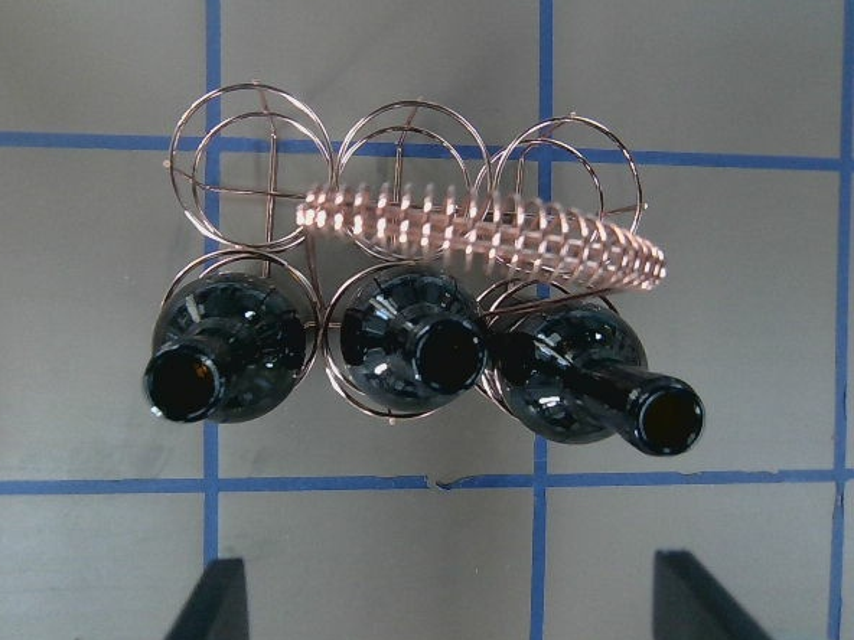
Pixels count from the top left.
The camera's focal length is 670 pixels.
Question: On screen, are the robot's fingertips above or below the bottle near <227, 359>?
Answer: below

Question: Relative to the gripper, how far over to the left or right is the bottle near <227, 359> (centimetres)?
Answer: 6.8 centimetres to the left

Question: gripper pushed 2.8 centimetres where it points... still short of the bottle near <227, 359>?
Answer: yes

